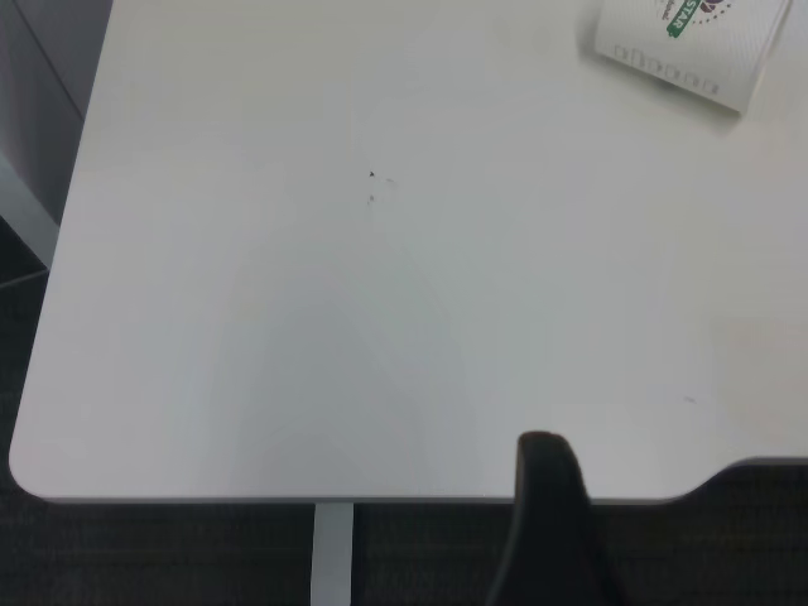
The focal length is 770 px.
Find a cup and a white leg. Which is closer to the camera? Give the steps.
Cup: at (687, 44), depth ≈ 53.9 cm
White leg: at (330, 554), depth ≈ 129.0 cm
Depths: 53.9 < 129.0
Answer: cup
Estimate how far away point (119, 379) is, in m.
0.507
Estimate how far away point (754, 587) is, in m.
1.273
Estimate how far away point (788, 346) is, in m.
0.507
